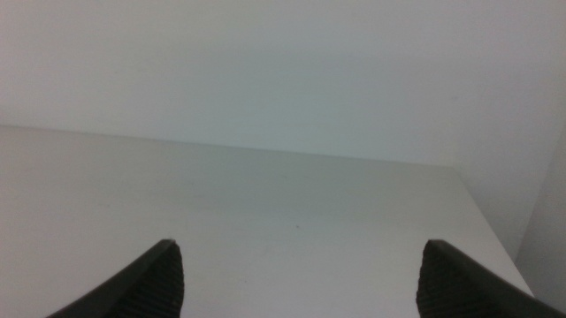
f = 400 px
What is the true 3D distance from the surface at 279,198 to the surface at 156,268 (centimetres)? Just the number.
42.6

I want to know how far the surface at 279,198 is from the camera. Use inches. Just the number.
20.5

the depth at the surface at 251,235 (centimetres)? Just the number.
44.4

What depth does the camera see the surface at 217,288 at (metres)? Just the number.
0.369

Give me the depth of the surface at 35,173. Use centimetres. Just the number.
53.8

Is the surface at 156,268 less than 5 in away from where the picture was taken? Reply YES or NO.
YES.

